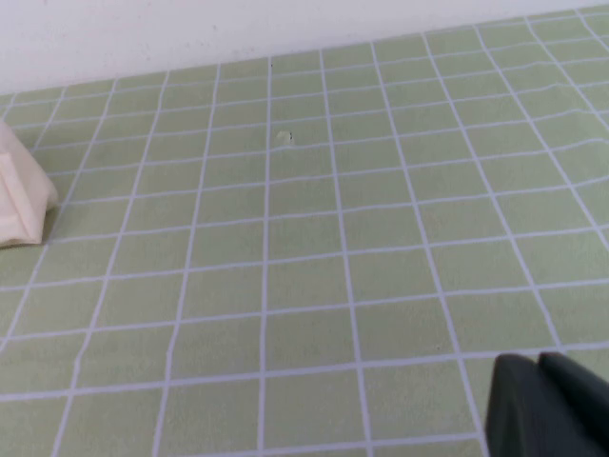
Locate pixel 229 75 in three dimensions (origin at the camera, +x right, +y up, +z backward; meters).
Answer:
(-0.061, 0.146, -0.526)

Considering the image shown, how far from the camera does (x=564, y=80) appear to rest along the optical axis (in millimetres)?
476

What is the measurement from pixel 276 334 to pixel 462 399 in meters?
0.10

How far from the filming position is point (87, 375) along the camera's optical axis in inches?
11.67

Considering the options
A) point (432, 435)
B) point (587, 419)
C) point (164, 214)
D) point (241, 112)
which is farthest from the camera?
point (241, 112)

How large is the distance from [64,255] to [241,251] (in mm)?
113

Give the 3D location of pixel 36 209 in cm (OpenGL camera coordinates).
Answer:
(-16.5, 1.6, -36.8)

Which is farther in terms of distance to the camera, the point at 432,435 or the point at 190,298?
the point at 190,298

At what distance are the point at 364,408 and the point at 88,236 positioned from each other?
0.702 ft

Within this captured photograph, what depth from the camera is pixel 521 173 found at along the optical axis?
0.39m

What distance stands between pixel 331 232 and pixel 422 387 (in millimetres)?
119

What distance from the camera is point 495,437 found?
11.2 cm

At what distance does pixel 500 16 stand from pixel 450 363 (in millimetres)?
412

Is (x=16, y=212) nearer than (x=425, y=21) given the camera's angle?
Yes

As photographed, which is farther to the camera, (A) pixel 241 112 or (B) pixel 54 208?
(A) pixel 241 112

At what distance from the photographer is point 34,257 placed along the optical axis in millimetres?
365

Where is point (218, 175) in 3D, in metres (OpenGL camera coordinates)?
(-0.057, 0.043, -0.416)

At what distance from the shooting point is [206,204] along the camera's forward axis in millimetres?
393

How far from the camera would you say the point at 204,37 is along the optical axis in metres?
0.54

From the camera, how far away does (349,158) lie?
42.0 centimetres

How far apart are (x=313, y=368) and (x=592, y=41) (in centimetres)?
42.5

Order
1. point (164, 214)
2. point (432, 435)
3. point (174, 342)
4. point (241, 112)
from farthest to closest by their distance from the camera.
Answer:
point (241, 112)
point (164, 214)
point (174, 342)
point (432, 435)

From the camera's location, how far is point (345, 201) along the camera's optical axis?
38.4cm
